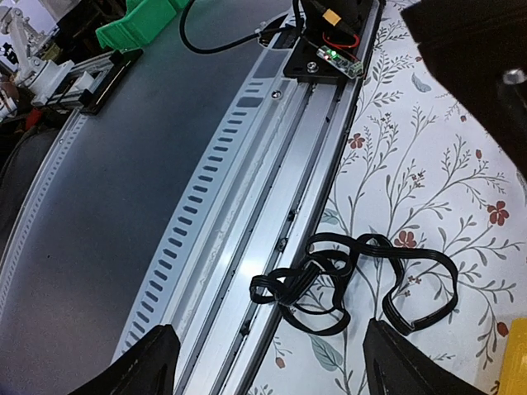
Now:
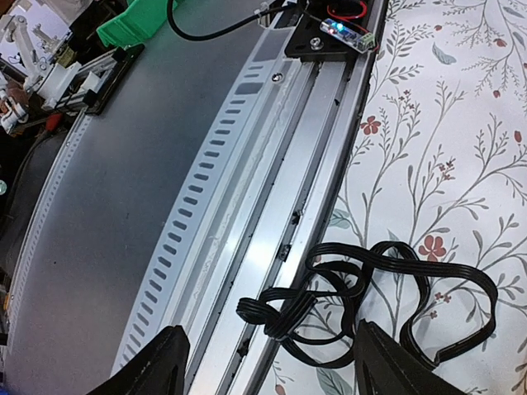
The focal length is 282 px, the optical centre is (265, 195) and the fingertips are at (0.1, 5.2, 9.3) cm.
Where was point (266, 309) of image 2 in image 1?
[276, 283]
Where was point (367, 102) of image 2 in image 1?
[354, 121]
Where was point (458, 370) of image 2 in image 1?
[431, 339]
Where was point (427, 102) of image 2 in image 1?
[404, 124]
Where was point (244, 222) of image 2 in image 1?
[246, 218]
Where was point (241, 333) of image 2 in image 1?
[244, 315]
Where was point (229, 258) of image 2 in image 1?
[232, 249]
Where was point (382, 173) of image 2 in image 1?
[365, 181]
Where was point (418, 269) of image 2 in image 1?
[395, 254]
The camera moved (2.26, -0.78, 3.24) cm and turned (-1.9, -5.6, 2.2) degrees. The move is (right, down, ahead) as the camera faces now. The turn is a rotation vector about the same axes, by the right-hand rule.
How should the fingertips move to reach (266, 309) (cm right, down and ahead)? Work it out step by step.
In image 1: (276, 283)
Lens distortion: small
With the camera's turn undone = (276, 283) rotated by (1.9, 5.6, -2.2) degrees = (307, 273)
Disparity in x = 307 − 266 = 41 px
Pixels from centre = 307 − 265 = 42 px
Depth = (focal length × move right − pixels from centre × move ahead) ÷ disparity = (282 × 2.26 − 42 × 3.24) ÷ 41 = (637.32 − 136.08) ÷ 41 = 501.24 ÷ 41 = 12.2 cm
Right of the camera ≈ 0.0 cm
Down from the camera ≈ 5.2 cm
From the fingertips = (right, down, depth) − fingertips = (0.0, 5.2, 12.2) − (0.1, 5.2, 9.3) = (-0.1, 0.0, 2.9) cm
Between the fingers? no
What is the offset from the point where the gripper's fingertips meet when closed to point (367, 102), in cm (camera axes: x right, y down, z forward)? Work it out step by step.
In image 1: (354, 121)
Lens distortion: too large to triangulate
Depth by eye ≈ 19.0 cm
Right of the camera ≈ 7.5 cm
Down from the camera ≈ -6.8 cm
From the fingertips = (right, down, depth) − fingertips = (7.5, -6.8, 19.0) − (0.1, 5.2, 9.3) = (7.4, -12.0, 9.7) cm
Between the fingers? no
